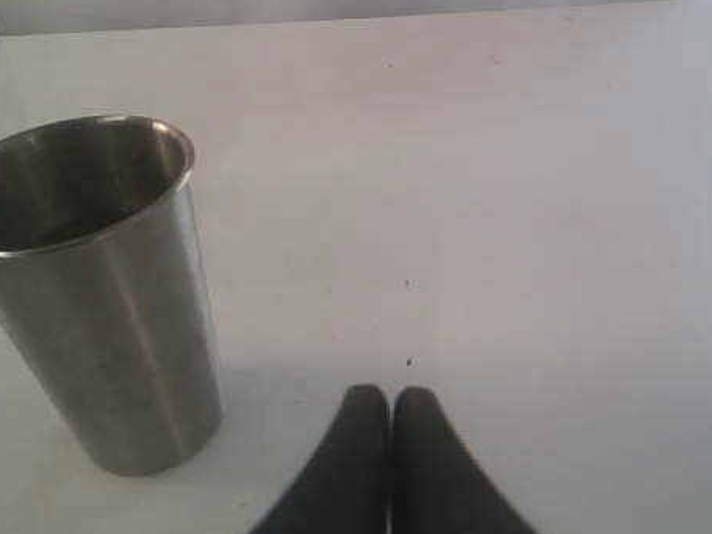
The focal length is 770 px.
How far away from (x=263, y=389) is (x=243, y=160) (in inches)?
8.76

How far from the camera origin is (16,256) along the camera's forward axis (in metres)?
0.220

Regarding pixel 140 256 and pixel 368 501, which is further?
pixel 140 256

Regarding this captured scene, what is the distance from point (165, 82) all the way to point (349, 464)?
609 millimetres

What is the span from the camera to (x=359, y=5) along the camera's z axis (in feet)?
2.431

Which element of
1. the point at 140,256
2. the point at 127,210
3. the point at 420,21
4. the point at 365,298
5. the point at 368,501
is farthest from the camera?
the point at 420,21

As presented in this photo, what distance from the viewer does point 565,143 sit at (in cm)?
49.4

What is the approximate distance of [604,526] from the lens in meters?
0.271

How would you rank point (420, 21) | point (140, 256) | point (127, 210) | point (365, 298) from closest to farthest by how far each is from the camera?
point (140, 256) → point (127, 210) → point (365, 298) → point (420, 21)

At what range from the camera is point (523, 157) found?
0.485 m

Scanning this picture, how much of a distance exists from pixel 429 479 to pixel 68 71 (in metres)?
0.692

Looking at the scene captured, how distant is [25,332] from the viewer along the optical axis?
0.248 meters

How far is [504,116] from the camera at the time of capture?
0.534 meters

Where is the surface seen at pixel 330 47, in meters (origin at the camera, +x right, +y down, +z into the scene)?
(-0.022, -0.193, 0.679)

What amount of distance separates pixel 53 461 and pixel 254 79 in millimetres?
393

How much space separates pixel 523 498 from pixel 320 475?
213 mm

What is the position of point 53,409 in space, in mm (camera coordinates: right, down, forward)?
(-134, 63, 349)

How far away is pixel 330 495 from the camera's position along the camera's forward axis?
0.085 metres

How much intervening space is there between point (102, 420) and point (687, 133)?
389 mm

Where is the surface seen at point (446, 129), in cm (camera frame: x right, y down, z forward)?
(6.3, -9.5, 52.8)

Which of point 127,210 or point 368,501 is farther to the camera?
point 127,210

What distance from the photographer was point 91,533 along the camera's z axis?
29.4cm

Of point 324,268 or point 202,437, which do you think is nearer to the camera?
point 202,437
